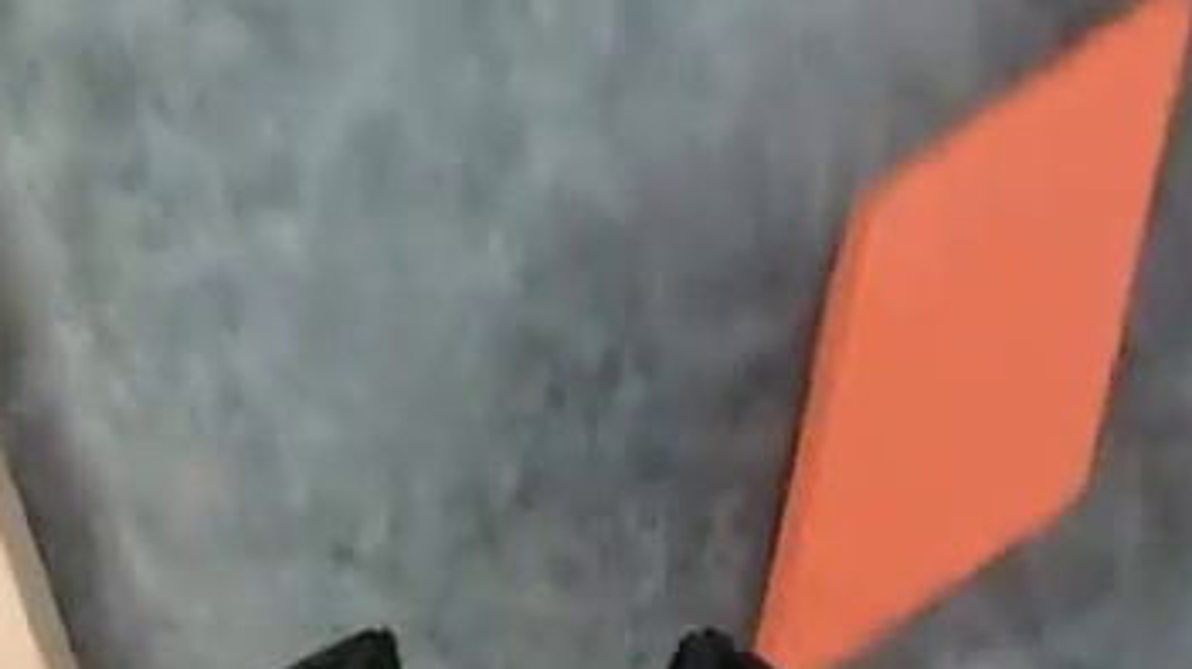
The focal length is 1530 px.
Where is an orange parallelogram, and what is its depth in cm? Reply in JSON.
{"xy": [972, 331], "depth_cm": 14.0}
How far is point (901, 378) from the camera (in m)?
0.14
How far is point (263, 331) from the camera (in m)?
0.14
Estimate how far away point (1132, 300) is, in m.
0.15
